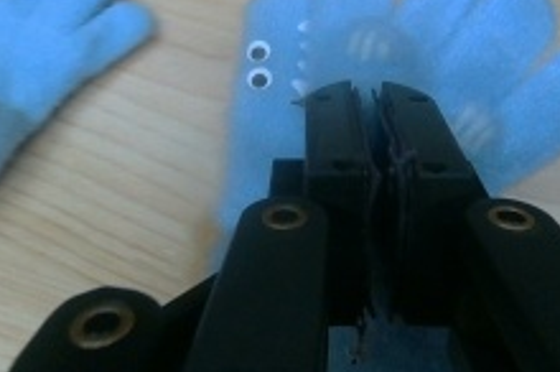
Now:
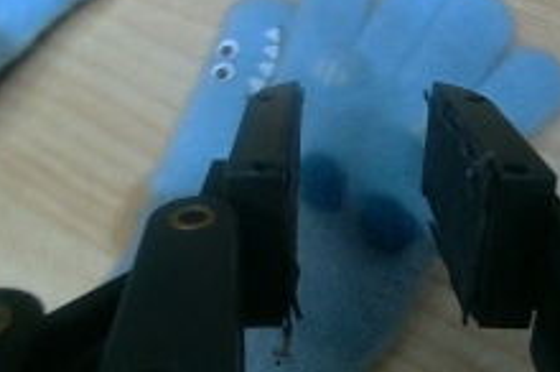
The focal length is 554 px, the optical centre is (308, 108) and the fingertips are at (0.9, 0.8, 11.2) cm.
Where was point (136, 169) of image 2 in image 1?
[149, 224]
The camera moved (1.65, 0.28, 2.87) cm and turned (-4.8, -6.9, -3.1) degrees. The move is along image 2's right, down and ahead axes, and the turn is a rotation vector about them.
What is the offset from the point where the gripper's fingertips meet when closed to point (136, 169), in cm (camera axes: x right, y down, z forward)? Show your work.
Same point in image 1: (149, 224)
Lens distortion: small
With the camera's turn undone = (149, 224) rotated by (4.8, 6.9, 3.1) degrees = (216, 167)
Parallax in x = 216 − 136 = 80 px
Pixels from centre = 216 − 308 = -92 px
Depth = (focal length × move right − pixels from centre × move ahead) ÷ parallax = (554 × 1.65 − (-92) × 2.87) ÷ 80 = (914.1 − (-264.04)) ÷ 80 = 1178.14 ÷ 80 = 14.7 cm
Right of the camera = (x − centre x) × depth ÷ focal length = (136 − 308) × 14.7 ÷ 554 = -4.6 cm
Down from the camera = (y − centre y) × depth ÷ focal length = (169 − 108) × 14.7 ÷ 554 = 1.6 cm
Offset = (right, down, depth) − fingertips = (-4.6, 1.6, 14.7) − (0.9, 0.8, 11.2) = (-5.5, 0.8, 3.5) cm
Between the fingers? no
